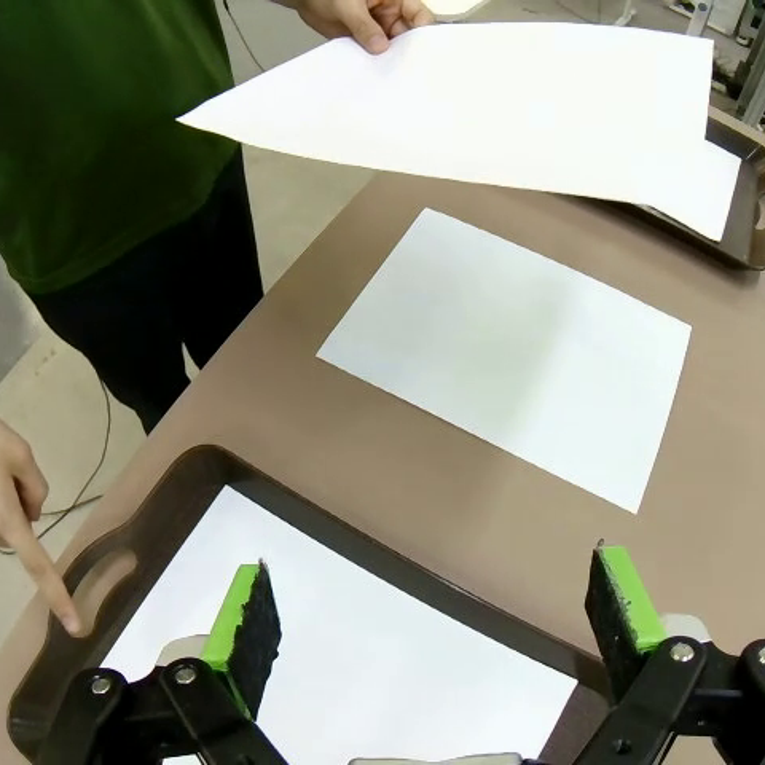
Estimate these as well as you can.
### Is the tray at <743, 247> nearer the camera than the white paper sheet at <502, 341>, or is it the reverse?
The white paper sheet sits closer.

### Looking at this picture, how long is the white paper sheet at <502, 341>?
Roughly 29.6 centimeters at its longest.

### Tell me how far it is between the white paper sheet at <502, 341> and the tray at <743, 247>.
34.4 centimeters or so.

